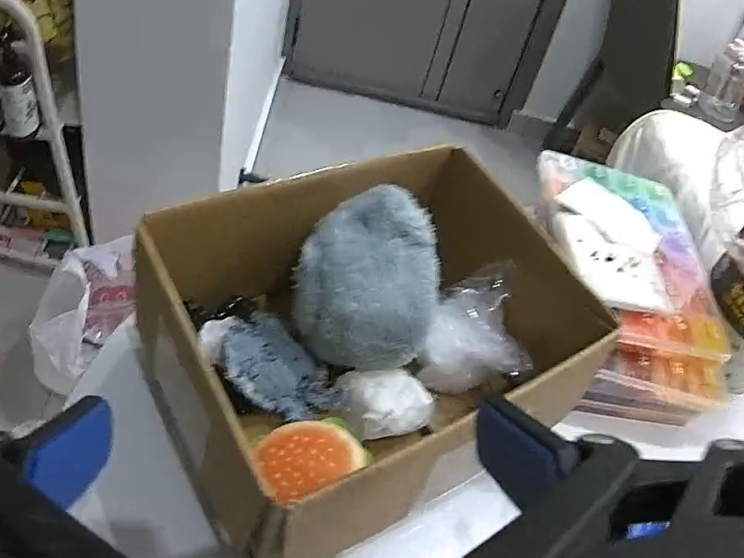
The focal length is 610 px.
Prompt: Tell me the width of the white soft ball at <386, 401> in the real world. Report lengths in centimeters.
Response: The white soft ball at <386, 401>: about 3.5cm.

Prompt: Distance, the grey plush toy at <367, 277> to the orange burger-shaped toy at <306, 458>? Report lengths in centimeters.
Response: Close to 9.3cm.

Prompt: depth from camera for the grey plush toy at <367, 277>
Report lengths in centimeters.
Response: Roughly 30.1cm from the viewpoint.

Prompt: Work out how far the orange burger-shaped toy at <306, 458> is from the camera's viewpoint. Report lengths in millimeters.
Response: Close to 272mm.

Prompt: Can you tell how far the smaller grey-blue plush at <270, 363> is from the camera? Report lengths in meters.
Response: The camera is 0.315m from the smaller grey-blue plush at <270, 363>.

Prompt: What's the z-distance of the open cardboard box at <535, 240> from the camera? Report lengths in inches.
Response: I'd estimate 12.8in.

